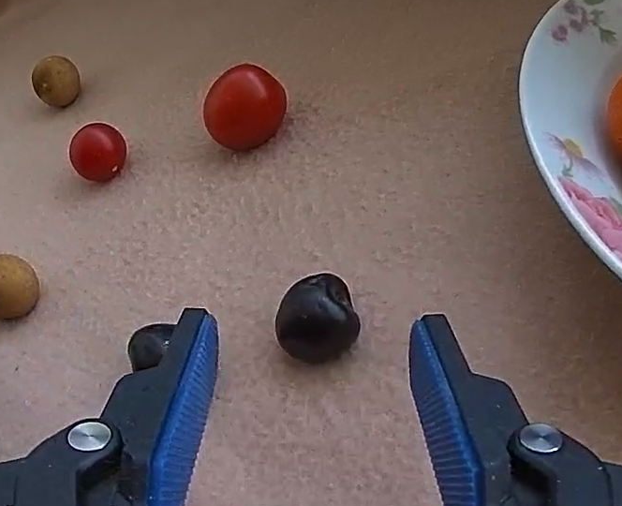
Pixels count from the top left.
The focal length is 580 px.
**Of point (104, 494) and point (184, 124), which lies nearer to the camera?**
Point (104, 494) is in front.

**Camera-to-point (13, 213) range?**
Around 24.2 cm.

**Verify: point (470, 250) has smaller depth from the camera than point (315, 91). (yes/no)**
Yes.

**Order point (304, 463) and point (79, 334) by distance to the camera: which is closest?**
Point (304, 463) is nearer.

